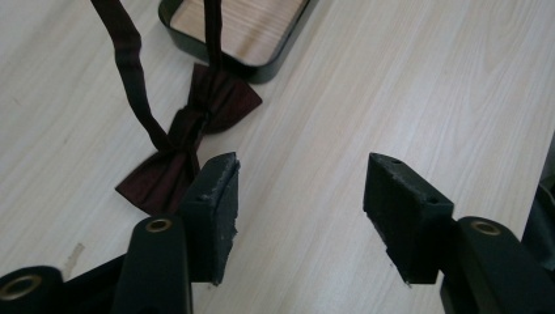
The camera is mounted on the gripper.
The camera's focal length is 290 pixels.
[INFO] viewer distance to the spot at pixel <367, 130>: 23.0 centimetres.
[INFO] the spot at pixel <177, 114> distance to camera: 22.2 centimetres.
[INFO] distance the spot at pixel <301, 287> to the spot at pixel <367, 130>: 13.0 centimetres.
[INFO] sensor-to-spot at pixel <454, 172> distance: 22.6 centimetres.
[INFO] distance the spot at pixel <56, 250> to the spot at pixel <177, 114>: 12.8 centimetres.
[INFO] est. distance the spot at pixel <39, 52> to the spot at pixel <454, 172>: 34.9 centimetres.
[INFO] the spot at pixel <301, 287> depth (from camera): 20.2 centimetres.
